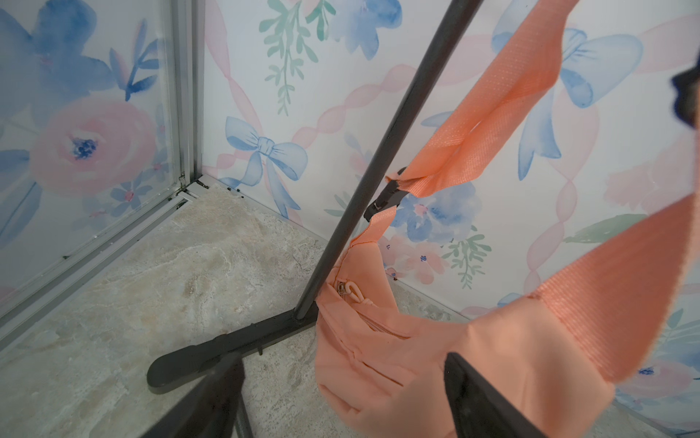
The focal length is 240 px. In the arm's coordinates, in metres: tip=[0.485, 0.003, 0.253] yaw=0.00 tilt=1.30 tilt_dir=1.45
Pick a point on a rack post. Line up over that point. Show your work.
Rack post: at (382, 170)
Going straight down, the gripper lands: below the image
Offset right in the image ≈ 0.022 m
Offset up in the image ≈ 0.118 m
Image right, in the arm's axes = (cos(yaw), sin(yaw)) = (cos(0.00), sin(0.00)) = (1.000, 0.000)
Image up, in the arm's axes = (-sin(yaw), cos(yaw)) = (0.000, 1.000)
Move = offset right × image right + offset up × image up = 0.022 × (1.000, 0.000) + 0.118 × (0.000, 1.000) = (0.022, 0.118) m
Goal = tip + move = (0.485, 0.003) + (0.022, 0.118) = (0.507, 0.121) m
Distance to move = √(0.022² + 0.118²) = 0.120 m
Lined up already (within 0.02 m)? 0.120 ≥ 0.02, so no
